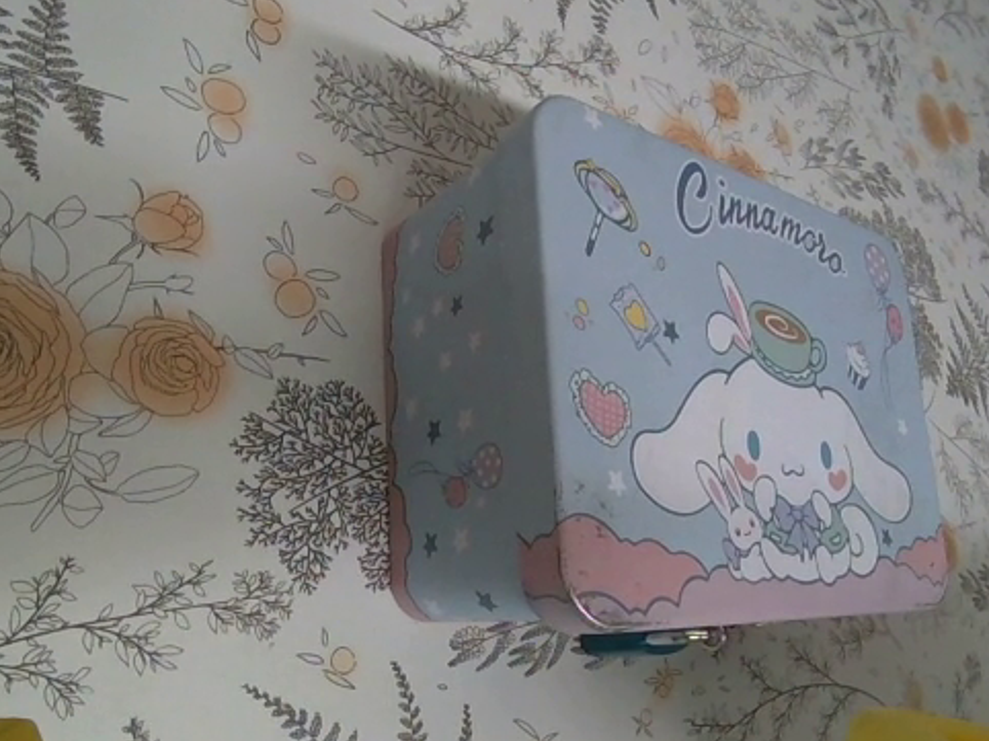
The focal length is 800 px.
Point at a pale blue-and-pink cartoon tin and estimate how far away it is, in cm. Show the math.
Position in the image: (657, 405)
Edge pixels: (657, 137), (671, 630)
Apparent size = √((671 - 657)² + (630 - 137)²) = 493 px
True size ≈ 12.8 cm
Depth = focal length × true size / apparent size = 800 × 12.8 / 493 = 20.8 cm
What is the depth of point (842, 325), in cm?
25.0
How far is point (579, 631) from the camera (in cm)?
17.7
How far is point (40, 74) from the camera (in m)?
0.20
